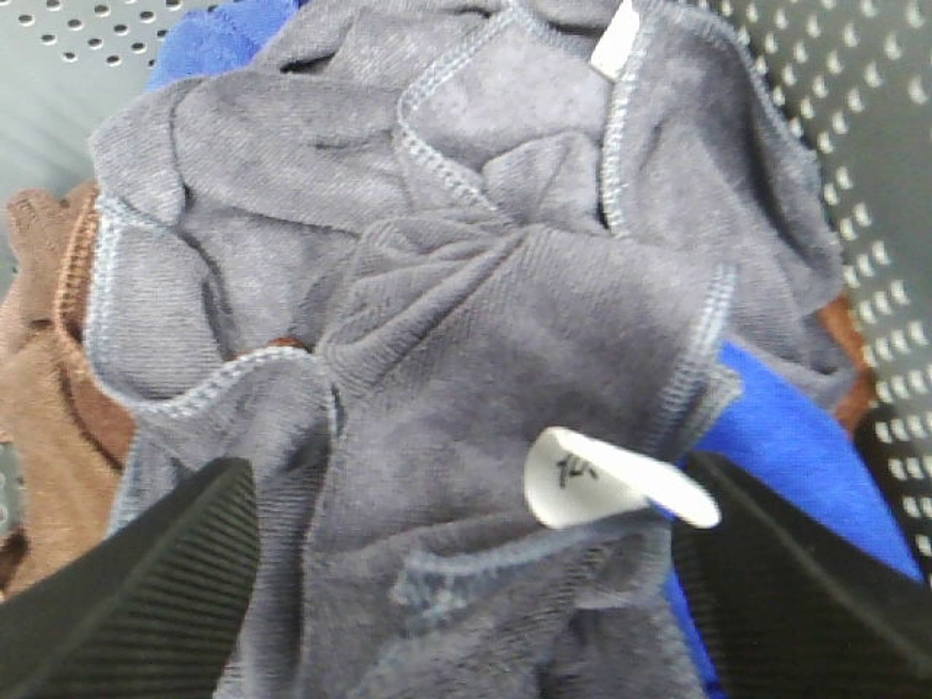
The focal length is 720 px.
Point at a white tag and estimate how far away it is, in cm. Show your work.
Location: (584, 479)
Edge pixels: (524, 477), (689, 477)
Size in pixels = 689 - 524 = 165 px
Physical size ≈ 2.6 cm
Distance = focal length * physical size / size in pixels = 720 * 2.6 / 165 = 11.3 cm
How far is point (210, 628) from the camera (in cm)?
10.0
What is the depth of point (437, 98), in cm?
22.2
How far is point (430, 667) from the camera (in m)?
0.126
